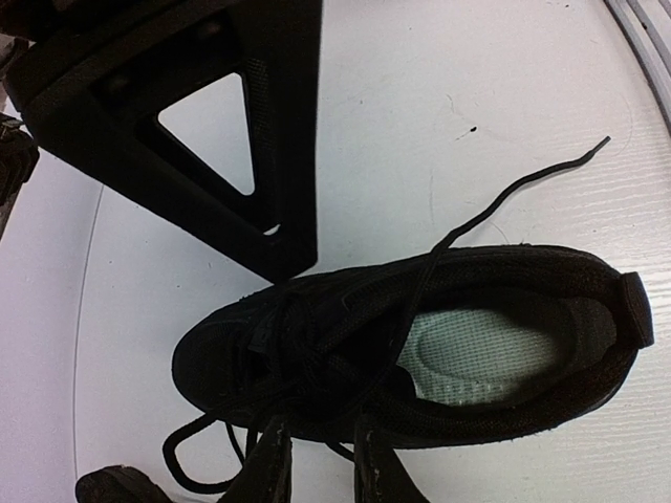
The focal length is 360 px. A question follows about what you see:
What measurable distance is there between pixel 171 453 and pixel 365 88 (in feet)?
1.23

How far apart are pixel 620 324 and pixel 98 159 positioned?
4.92 inches

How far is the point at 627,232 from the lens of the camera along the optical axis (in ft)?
0.50

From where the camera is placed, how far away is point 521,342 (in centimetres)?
13.0

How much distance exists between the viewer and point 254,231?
91 millimetres

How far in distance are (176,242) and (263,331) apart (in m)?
0.23

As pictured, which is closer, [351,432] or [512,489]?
[351,432]

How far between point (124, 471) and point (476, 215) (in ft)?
1.44

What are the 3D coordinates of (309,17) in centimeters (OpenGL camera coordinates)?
(-0.3, 4.6, -6.1)

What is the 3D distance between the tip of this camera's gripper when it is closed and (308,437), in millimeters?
66

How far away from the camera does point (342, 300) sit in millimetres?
131

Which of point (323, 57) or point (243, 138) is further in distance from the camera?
point (243, 138)

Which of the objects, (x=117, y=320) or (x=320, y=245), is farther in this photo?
(x=117, y=320)

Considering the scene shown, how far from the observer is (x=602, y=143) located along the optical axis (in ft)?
0.55

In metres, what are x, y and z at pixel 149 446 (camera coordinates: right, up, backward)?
(-0.193, -0.220, -0.314)

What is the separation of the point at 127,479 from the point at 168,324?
0.19 meters

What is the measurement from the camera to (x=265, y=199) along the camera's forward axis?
100mm

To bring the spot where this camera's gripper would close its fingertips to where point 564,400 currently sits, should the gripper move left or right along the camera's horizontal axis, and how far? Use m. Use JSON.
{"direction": "right", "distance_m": 0.068}

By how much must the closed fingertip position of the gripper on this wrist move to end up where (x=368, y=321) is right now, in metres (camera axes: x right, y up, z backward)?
(0.015, 0.025, -0.031)

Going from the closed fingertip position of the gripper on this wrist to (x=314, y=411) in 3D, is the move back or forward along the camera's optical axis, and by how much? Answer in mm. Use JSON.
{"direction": "forward", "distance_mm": 40}

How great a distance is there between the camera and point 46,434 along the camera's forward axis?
1.358 ft

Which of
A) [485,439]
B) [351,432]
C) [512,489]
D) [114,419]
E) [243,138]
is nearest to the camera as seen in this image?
[485,439]

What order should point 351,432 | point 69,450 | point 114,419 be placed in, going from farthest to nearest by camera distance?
1. point 69,450
2. point 114,419
3. point 351,432

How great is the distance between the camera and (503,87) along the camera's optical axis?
212 mm

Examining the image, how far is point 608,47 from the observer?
0.17m

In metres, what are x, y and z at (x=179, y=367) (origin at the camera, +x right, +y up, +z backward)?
(-0.099, -0.083, -0.219)

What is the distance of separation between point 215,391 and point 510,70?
0.29 m
